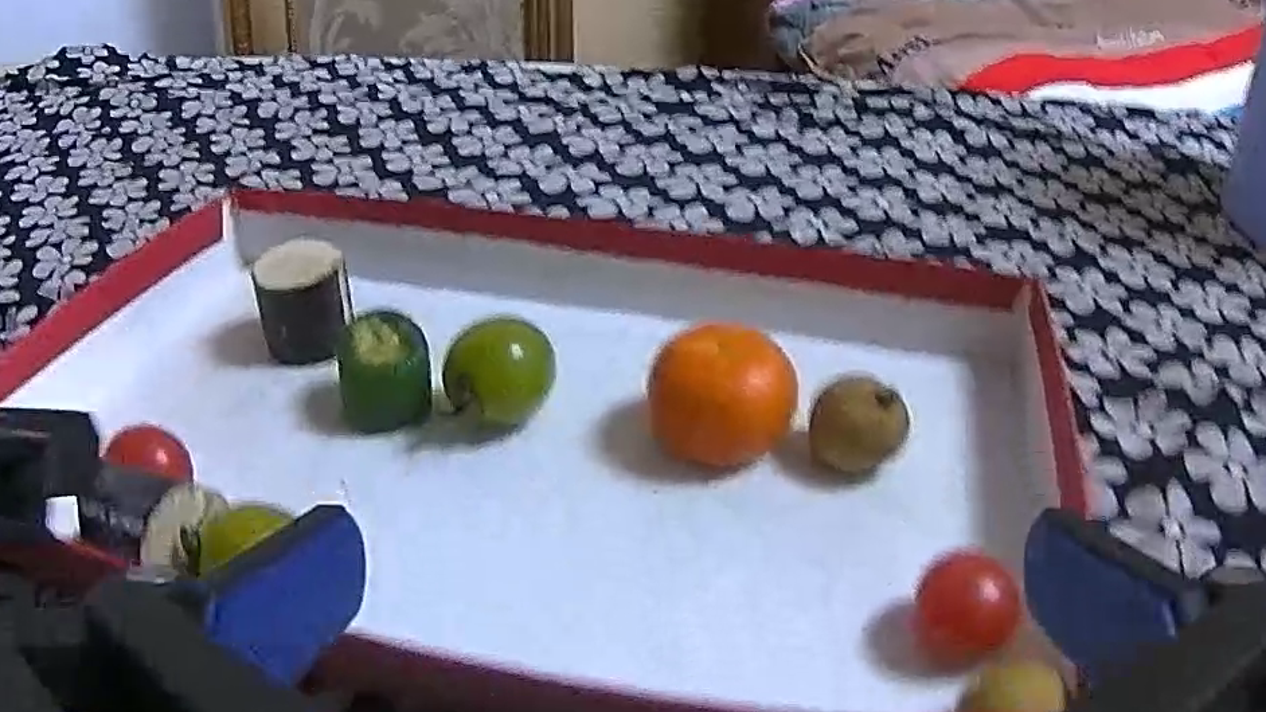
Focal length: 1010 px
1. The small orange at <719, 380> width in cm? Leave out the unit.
4.2
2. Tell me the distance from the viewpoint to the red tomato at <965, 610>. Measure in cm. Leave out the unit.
21.7
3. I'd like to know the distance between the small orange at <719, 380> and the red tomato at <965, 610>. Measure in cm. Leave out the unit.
9.5
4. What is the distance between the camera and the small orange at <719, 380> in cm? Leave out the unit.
27.8
